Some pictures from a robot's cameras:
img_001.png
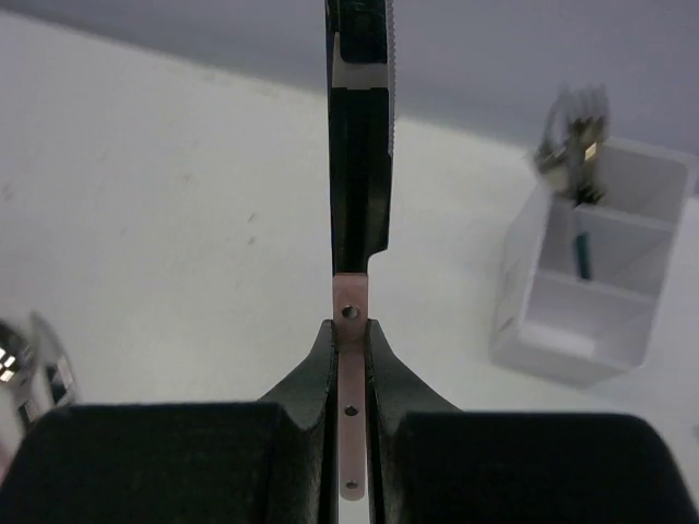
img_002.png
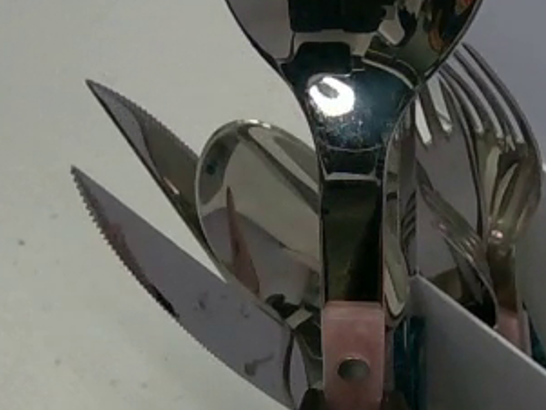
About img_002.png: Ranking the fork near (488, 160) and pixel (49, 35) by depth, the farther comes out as pixel (49, 35).
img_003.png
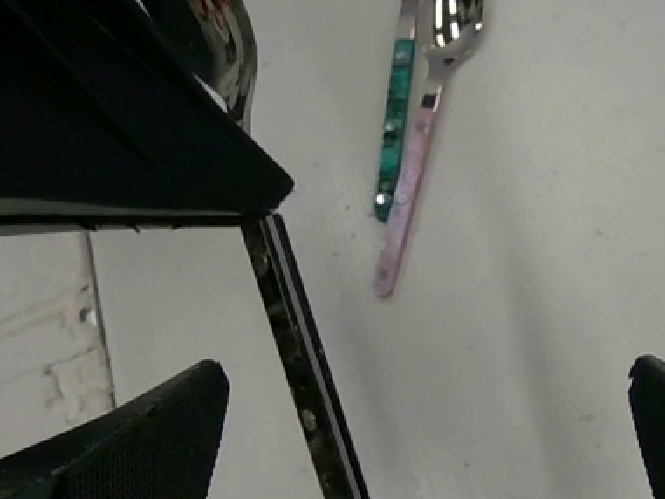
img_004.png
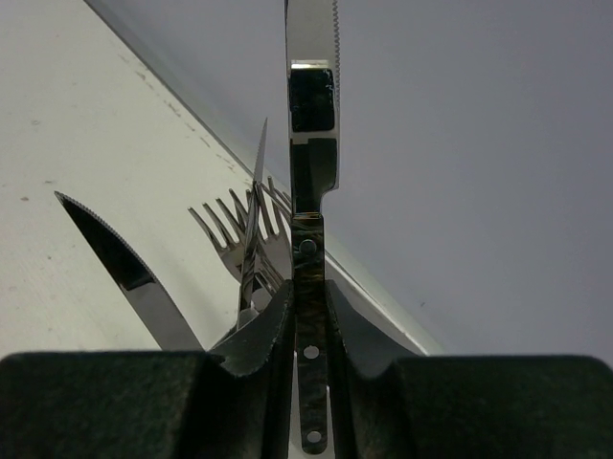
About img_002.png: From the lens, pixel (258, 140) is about 0.158 meters away.
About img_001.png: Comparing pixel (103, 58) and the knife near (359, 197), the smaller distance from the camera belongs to the knife near (359, 197).
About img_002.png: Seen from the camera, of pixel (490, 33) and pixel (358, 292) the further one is pixel (490, 33).
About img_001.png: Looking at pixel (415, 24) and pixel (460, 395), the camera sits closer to pixel (460, 395).
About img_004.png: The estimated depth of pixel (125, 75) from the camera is 0.491 meters.
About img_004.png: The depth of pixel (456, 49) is 0.265 meters.
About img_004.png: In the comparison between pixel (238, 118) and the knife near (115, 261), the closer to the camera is the knife near (115, 261).
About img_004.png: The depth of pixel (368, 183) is 0.374 meters.
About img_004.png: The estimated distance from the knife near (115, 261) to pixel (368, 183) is 0.259 meters.
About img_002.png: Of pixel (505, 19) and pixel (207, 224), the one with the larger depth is pixel (505, 19).
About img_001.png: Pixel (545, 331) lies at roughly 0.388 meters from the camera.
